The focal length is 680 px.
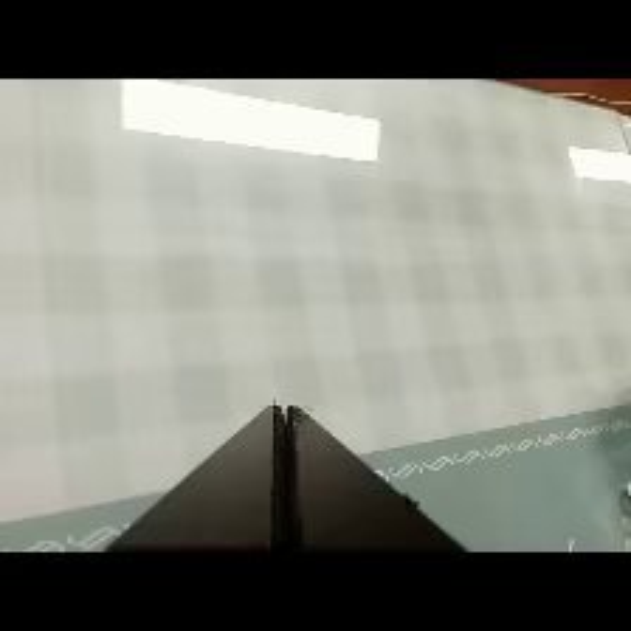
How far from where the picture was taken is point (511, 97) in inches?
29.26

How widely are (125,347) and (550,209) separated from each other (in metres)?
0.490

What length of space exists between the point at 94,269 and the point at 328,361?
18.4cm

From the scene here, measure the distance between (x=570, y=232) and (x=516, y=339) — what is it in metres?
0.170

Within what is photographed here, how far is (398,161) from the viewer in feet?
2.021

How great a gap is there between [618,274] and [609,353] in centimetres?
10.3

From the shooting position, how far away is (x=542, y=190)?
0.718m

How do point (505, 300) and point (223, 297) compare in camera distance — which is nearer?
point (223, 297)

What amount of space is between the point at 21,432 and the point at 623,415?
1.842 feet

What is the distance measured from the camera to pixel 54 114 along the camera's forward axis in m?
0.455

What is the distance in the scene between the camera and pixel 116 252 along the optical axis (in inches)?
17.75

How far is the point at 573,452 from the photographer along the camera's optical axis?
0.620m

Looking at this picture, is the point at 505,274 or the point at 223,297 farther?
the point at 505,274

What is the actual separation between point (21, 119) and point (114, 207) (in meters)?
0.080

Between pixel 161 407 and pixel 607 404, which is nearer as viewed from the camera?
pixel 161 407

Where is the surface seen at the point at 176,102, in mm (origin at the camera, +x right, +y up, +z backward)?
(-88, 168, -506)

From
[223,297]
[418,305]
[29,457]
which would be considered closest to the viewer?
[29,457]

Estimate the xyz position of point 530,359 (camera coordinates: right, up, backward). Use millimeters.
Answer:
(220, -30, -630)

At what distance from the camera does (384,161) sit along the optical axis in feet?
1.987

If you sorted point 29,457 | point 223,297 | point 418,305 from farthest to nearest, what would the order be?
point 418,305 > point 223,297 > point 29,457

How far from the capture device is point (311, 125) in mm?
570

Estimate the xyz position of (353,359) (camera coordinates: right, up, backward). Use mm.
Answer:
(46, -25, -527)

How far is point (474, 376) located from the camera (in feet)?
1.926
